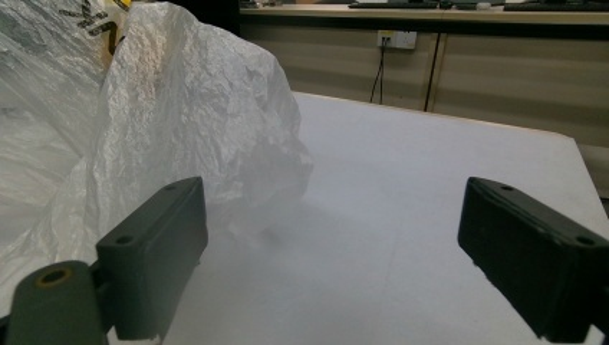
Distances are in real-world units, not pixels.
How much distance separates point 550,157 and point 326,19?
1068mm

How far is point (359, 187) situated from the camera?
314 mm

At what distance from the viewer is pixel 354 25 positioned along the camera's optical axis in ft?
3.844

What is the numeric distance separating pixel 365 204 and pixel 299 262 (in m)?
0.092

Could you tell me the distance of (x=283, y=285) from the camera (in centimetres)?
21.4

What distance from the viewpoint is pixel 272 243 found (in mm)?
249

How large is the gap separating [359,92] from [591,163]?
1.214 metres

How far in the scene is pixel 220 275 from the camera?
223 mm

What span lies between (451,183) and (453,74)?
1322 millimetres

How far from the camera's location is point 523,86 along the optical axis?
1.353m

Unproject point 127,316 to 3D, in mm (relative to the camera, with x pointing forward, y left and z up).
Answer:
(65, 37, -30)

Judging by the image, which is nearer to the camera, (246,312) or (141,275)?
(141,275)

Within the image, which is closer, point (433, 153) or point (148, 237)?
point (148, 237)

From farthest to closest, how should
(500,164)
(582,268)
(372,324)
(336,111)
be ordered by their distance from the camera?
(336,111), (500,164), (372,324), (582,268)

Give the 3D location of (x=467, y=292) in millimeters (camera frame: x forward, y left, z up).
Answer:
(205, -108, -80)

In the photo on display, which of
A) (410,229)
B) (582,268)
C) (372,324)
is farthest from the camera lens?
(410,229)

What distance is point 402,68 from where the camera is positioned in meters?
1.492

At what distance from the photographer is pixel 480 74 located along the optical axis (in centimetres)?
139.1

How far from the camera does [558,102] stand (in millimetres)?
1332

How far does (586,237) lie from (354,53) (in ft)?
5.275

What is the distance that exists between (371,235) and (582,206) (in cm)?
19.7

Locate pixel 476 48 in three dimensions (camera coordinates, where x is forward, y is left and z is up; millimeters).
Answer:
(1348, -748, 539)

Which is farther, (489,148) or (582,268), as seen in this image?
(489,148)
